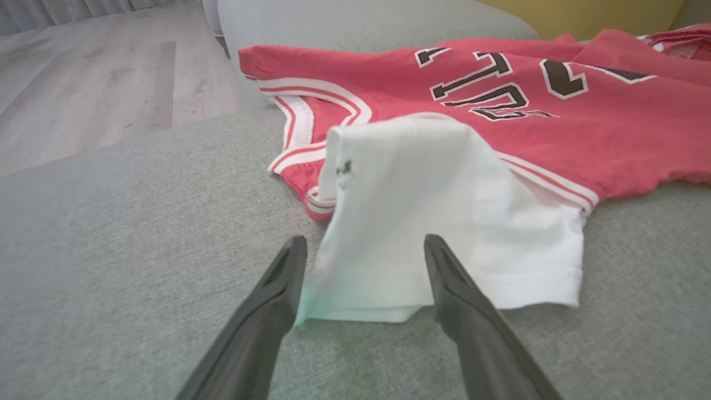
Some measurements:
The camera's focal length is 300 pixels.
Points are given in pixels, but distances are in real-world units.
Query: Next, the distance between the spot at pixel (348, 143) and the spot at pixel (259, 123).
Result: Approximately 16.4 centimetres.
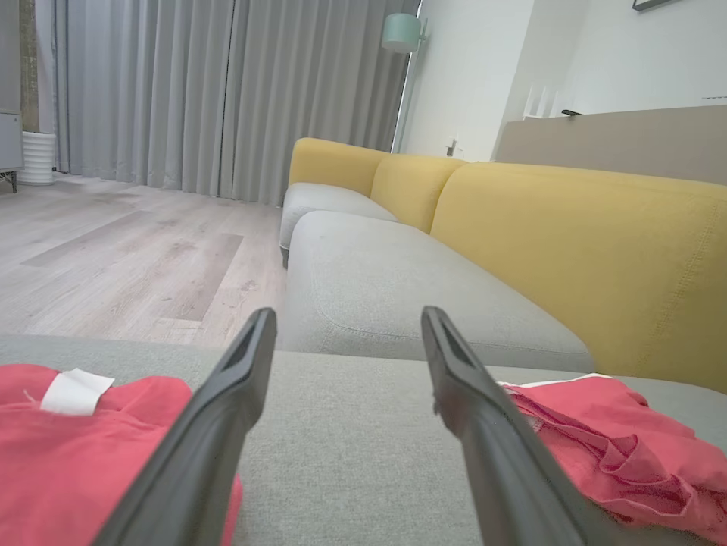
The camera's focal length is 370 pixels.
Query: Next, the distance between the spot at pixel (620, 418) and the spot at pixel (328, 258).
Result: Approximately 66.6 centimetres.
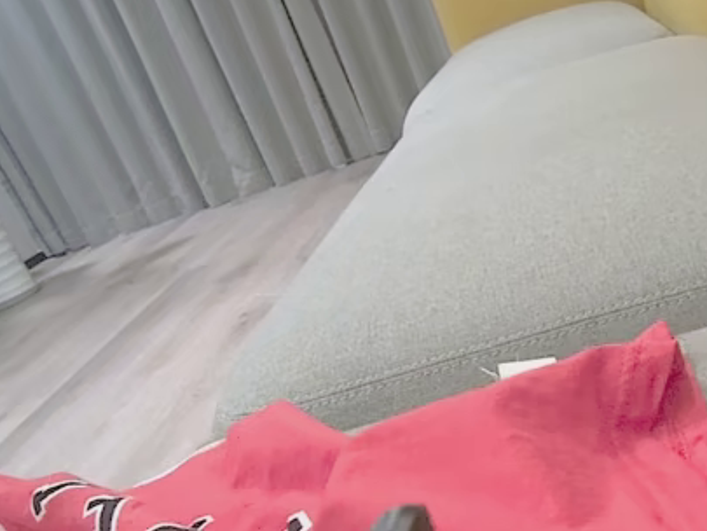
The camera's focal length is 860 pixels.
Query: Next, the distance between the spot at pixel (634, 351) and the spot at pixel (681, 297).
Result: Approximately 24.6 centimetres.
